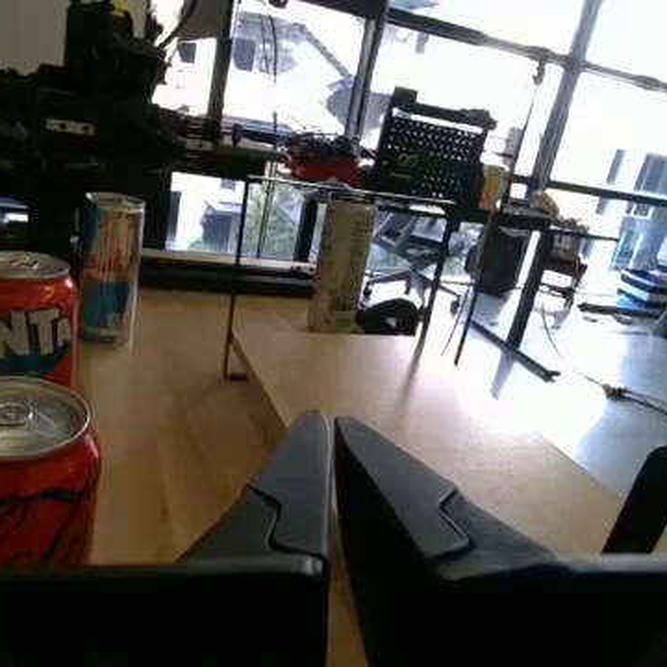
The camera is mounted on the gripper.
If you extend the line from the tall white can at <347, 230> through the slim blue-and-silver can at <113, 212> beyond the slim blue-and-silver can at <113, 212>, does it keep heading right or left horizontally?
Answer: Left
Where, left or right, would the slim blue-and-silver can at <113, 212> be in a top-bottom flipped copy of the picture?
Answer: Left
